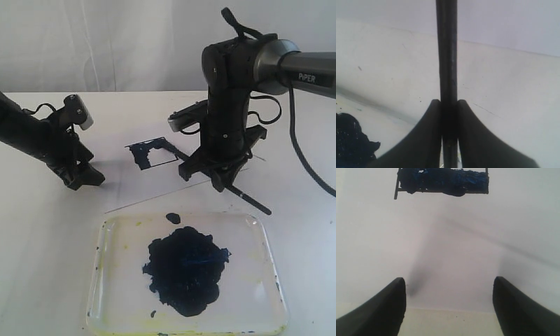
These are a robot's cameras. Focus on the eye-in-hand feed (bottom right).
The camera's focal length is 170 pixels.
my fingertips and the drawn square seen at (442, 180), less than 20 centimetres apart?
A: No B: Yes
B
